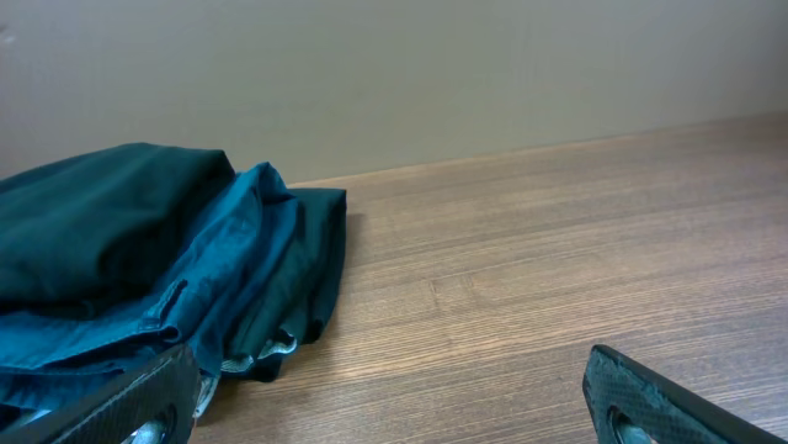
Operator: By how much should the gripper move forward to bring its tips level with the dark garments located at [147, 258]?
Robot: 0.161 m
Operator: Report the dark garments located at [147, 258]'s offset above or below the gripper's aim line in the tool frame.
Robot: down 0.069 m
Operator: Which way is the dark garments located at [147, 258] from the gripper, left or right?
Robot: left
